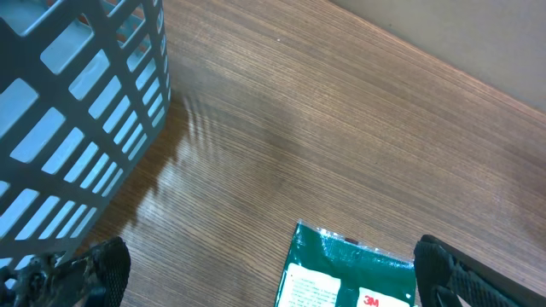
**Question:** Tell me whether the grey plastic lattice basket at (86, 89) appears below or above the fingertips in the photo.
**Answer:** above

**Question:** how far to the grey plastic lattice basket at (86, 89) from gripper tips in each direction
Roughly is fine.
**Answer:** 10 cm to the left, 4 cm up, 8 cm forward

